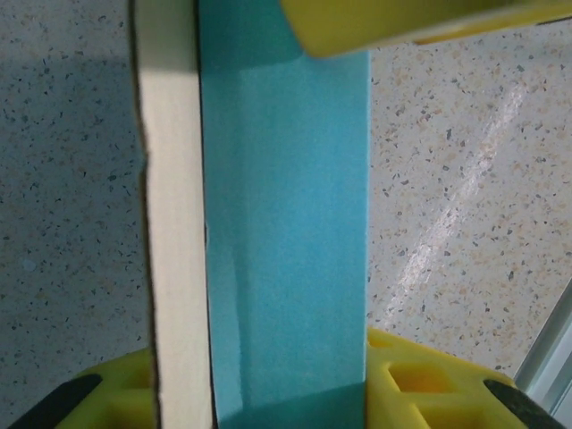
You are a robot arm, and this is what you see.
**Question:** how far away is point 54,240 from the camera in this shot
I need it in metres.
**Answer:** 0.198m

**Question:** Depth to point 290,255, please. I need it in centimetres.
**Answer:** 5.9cm

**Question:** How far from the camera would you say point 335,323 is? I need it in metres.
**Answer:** 0.061m

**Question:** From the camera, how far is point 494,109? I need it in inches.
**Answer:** 7.1in

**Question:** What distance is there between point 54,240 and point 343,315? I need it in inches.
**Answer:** 7.8in

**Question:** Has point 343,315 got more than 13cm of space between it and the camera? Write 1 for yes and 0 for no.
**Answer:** 0

